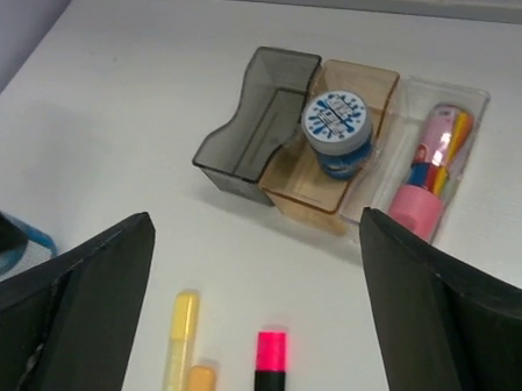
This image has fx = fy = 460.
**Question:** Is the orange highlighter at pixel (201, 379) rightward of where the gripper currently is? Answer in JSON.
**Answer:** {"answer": false}

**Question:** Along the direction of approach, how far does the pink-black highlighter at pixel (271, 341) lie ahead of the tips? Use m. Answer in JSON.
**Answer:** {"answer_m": 0.056}

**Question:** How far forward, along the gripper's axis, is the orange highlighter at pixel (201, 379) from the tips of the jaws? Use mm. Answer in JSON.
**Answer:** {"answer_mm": 30}

